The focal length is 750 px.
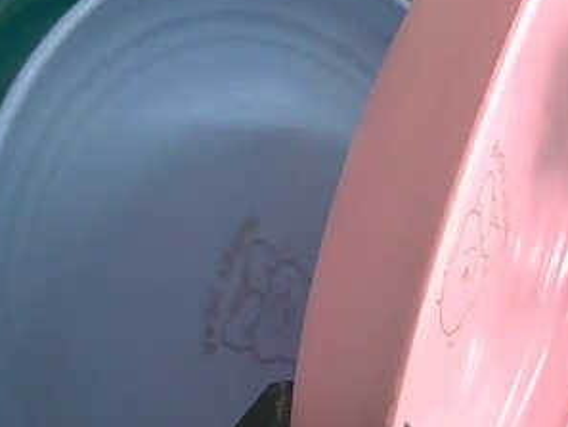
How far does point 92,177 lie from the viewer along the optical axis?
19.0cm

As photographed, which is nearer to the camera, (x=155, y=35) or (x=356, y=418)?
(x=356, y=418)

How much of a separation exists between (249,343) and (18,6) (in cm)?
10.2

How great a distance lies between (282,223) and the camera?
0.226 metres

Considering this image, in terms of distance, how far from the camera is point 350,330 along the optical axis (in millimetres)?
97

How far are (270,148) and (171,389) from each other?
0.076 metres

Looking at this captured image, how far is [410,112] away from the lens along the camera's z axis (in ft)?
0.327

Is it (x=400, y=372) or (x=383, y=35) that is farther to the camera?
(x=383, y=35)

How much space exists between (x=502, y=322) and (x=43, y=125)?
13.8 centimetres

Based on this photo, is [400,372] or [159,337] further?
[159,337]

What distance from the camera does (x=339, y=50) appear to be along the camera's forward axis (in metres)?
0.239

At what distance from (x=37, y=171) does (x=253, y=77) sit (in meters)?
0.074

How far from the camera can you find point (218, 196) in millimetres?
212

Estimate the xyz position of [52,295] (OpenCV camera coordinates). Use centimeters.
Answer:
(-5.4, 2.0, 18.0)

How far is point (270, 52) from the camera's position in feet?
0.756

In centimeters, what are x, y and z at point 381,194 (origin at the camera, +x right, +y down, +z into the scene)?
(1.3, -0.2, 9.9)

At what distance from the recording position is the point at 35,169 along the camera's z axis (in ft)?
0.584

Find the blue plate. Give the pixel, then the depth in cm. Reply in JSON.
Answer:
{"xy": [144, 272], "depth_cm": 19.5}
